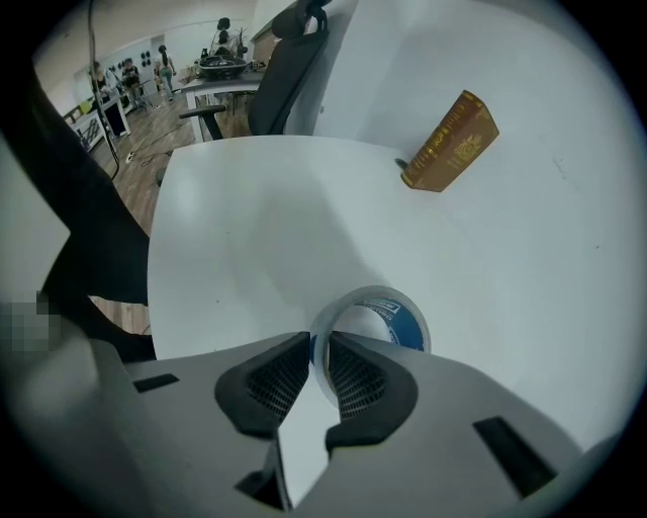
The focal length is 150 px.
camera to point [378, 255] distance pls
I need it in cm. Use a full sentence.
In camera coordinates, point [378, 255] has a depth of 19.1cm.

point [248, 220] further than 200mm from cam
No.

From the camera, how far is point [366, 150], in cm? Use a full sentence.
The camera sees point [366, 150] at a depth of 31.4cm.

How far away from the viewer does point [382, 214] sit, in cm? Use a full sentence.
Point [382, 214] has a depth from the camera of 22.7cm.

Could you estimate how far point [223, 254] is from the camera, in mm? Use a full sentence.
Point [223, 254] is at a depth of 137mm.

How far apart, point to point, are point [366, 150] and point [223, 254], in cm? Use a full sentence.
Point [223, 254] lies at a distance from point [366, 150] of about 36.8cm.

